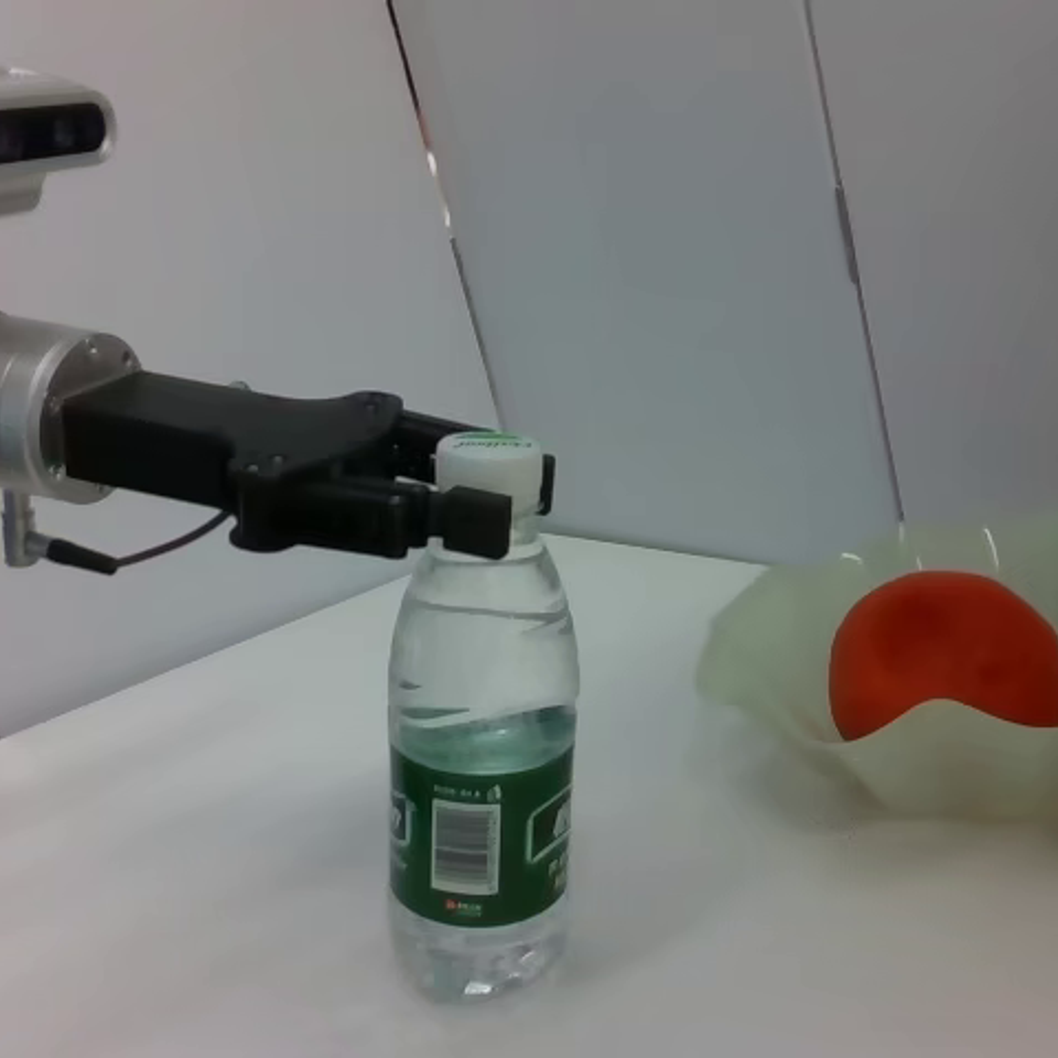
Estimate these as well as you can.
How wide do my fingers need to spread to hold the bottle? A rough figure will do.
6 centimeters
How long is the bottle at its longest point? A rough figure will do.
18 centimeters
